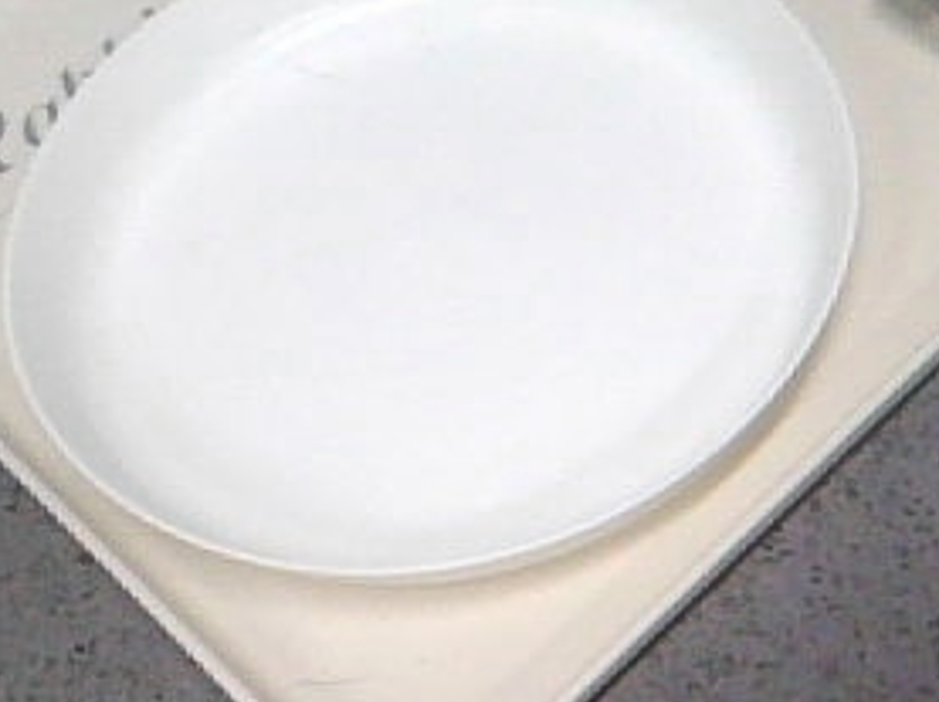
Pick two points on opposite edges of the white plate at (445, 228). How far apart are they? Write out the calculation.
True span ≈ 18.3 cm
Opposite edges: (7, 326), (851, 157)
Apparent span = √((851 - 7)² + (326 - 157)²) = 861 px
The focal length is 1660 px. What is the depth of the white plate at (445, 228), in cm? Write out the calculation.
Distance = focal length × true span / apparent span = 1660 × 18.3 / 861 = 35.3 cm
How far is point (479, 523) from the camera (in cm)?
33.3
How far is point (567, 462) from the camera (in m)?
0.339
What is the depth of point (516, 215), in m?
0.373
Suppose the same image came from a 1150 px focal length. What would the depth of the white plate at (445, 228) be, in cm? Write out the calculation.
Distance = focal length × true span / apparent span = 1150 × 18.3 / 861 = 24.4 cm
